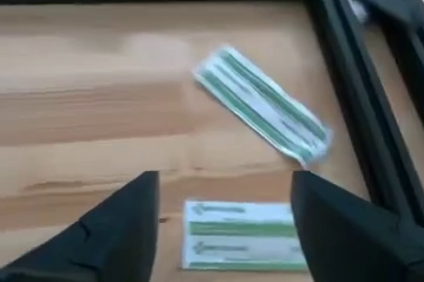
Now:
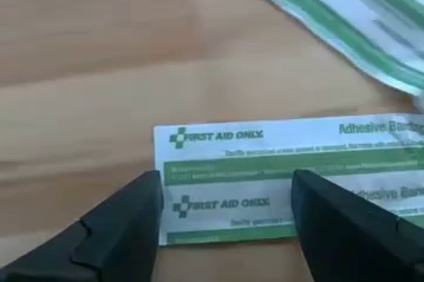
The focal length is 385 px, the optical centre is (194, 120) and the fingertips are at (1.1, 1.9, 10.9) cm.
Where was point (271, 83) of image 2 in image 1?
[225, 150]
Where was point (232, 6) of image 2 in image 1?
[205, 108]
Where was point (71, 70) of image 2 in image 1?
[113, 134]
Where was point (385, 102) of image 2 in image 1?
[285, 163]
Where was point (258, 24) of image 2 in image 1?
[219, 118]
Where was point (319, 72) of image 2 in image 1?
[251, 146]
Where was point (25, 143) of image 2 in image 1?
[84, 173]
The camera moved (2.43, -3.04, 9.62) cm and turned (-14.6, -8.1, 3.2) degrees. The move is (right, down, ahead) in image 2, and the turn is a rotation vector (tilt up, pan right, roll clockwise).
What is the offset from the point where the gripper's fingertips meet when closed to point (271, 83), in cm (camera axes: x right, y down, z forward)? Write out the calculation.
Same point in image 1: (225, 150)
Lens distortion: small
Corrected for the turn = (225, 150) rotated by (14.6, 8.1, -3.2) degrees = (281, 47)
Shift in y = 47 - 83 = -36 px
Pixels from centre = 47 - 120 = -73 px
Depth = (focal length * move down - pixels from centre * move ahead) / shift = (385 * (-3.04) - (-73) * 9.62) / (-36) = (-1170.4 - (-702.26)) / (-36) = -468.14 / (-36) = 13.0 cm
Right of the camera = (x - centre x) * depth / focal length = (271 - 194) * 13.0 / 385 = 2.6 cm
Down from the camera = (y - centre y) * depth / focal length = (83 - 120) * 13.0 / 385 = -1.2 cm
Offset = (right, down, depth) - fingertips = (2.6, -1.2, 13.0) - (1.1, 1.9, 10.9) = (1.5, -3.1, 2.1) cm
Between the fingers? no
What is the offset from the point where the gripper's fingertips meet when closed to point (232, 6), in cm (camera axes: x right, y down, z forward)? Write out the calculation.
Same point in image 1: (205, 108)
Lens distortion: small
Corrected for the turn = (205, 108) rotated by (14.6, 8.1, -3.2) degrees = (258, 4)
Shift in x = 258 - 232 = 26 px
Pixels from centre = 258 - 194 = 64 px
Depth = (focal length * move right - pixels from centre * move ahead) / shift = (385 * 2.43 - 64 * 9.62) / 26 = (935.55 - 615.68) / 26 = 319.87 / 26 = 12.3 cm
Right of the camera = (x - centre x) * depth / focal length = (232 - 194) * 12.3 / 385 = 1.2 cm
Down from the camera = (y - centre y) * depth / focal length = (6 - 120) * 12.3 / 385 = -3.6 cm
Offset = (right, down, depth) - fingertips = (1.2, -3.6, 12.3) - (1.1, 1.9, 10.9) = (0.1, -5.5, 1.4) cm
Between the fingers? no
